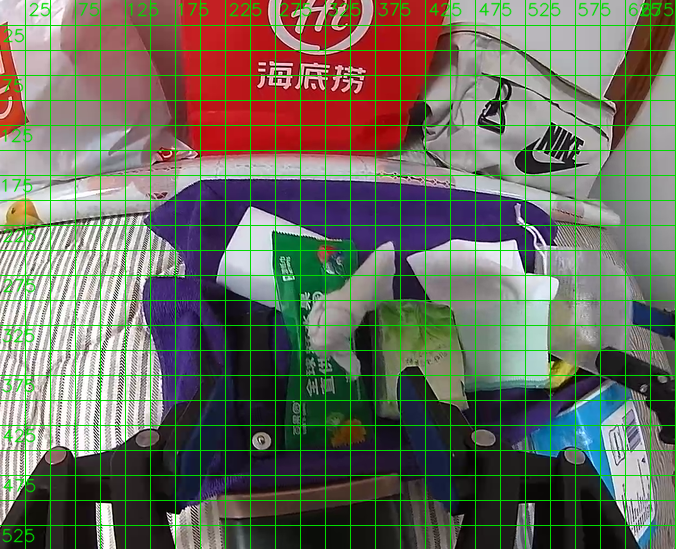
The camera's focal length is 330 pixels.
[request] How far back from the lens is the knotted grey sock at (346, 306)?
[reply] 0.173 meters.
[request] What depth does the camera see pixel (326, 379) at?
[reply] 0.178 meters.
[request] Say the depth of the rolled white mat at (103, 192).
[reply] 0.213 meters.
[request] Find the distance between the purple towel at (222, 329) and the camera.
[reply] 0.176 meters.
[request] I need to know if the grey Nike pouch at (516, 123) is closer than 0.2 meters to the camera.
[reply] Nope.
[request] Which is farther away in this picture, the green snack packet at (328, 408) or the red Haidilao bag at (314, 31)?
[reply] The red Haidilao bag.
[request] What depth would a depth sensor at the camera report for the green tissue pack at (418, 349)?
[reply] 0.197 meters.
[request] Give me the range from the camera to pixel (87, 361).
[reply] 0.170 meters.
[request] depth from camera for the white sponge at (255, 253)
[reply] 0.189 meters.
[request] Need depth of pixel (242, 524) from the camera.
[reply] 0.098 meters.
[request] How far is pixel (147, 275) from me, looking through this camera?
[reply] 0.218 meters.
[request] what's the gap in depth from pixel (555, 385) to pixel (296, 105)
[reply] 0.073 meters.
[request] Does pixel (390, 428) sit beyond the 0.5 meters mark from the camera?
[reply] Nope.
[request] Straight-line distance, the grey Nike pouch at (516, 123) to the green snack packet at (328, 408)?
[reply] 0.348 meters.
